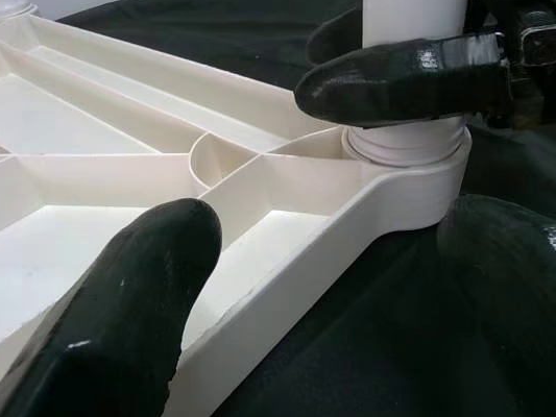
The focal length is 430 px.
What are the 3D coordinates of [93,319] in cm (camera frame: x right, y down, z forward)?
(-2.2, 1.3, 5.1)

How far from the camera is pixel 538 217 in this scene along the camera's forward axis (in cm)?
6.5

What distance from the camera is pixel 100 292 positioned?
0.054 metres

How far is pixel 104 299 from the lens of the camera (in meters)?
0.054

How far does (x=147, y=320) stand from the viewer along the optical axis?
2.23 inches

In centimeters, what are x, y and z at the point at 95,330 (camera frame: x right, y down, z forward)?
(-2.1, 1.4, 5.0)

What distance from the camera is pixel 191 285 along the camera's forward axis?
0.249 feet

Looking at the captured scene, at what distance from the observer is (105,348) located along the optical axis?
0.050m

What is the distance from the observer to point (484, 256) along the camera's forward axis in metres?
0.069

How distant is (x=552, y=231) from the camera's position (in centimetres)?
6.0

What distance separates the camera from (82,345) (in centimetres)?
4.9

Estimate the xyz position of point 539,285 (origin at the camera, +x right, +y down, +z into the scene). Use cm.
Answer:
(3.5, 1.0, 5.6)
